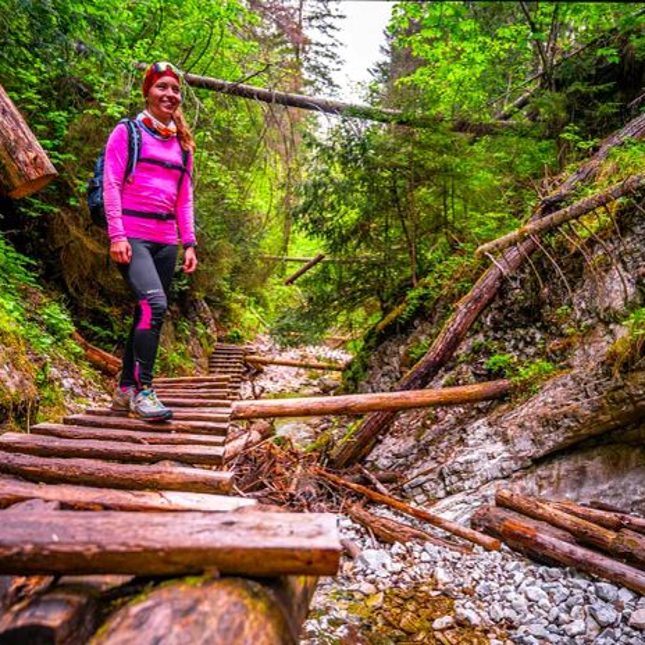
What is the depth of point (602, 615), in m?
3.514
